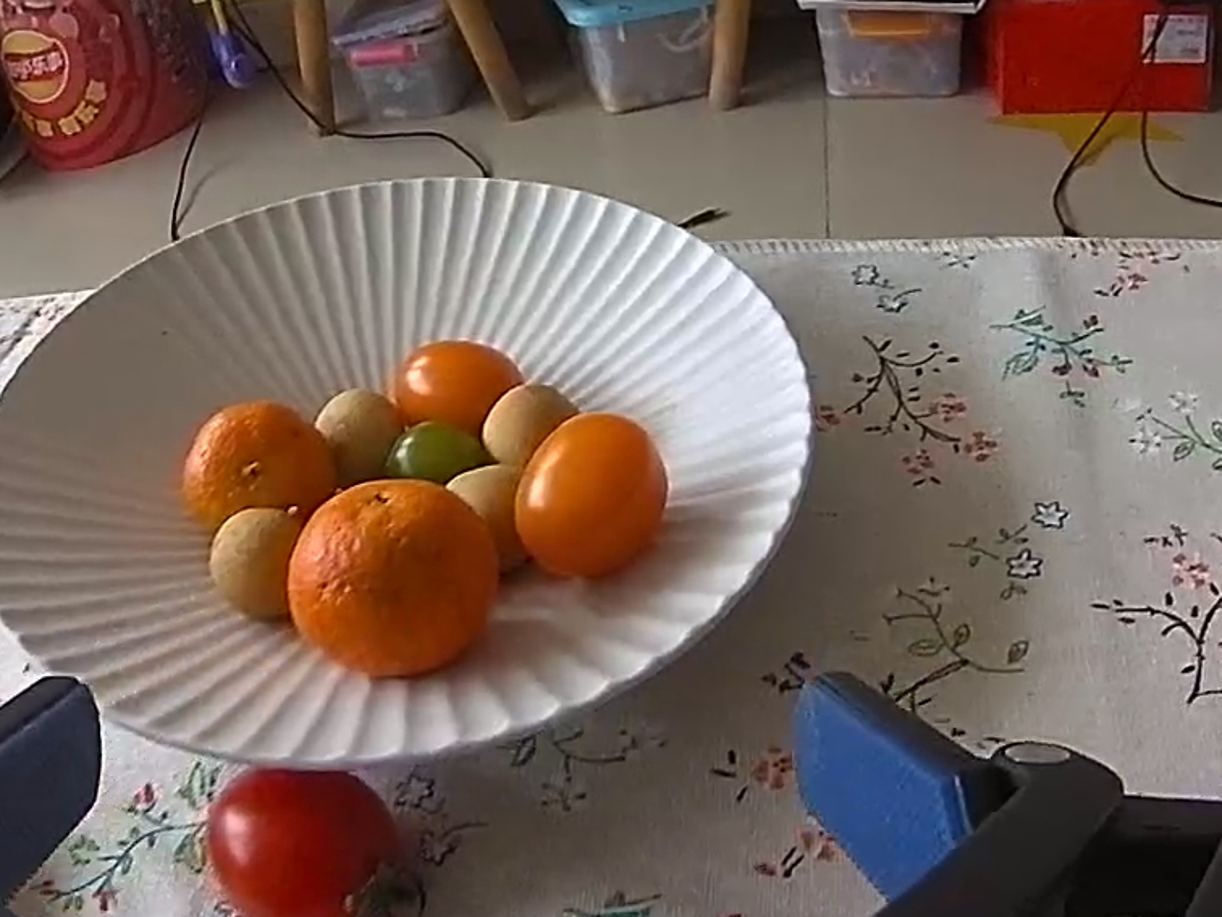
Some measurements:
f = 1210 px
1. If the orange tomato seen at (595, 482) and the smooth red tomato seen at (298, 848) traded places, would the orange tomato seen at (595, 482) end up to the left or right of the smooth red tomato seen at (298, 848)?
left
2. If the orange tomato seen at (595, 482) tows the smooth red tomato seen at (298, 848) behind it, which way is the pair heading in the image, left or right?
right
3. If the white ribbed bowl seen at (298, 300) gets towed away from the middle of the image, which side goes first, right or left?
left
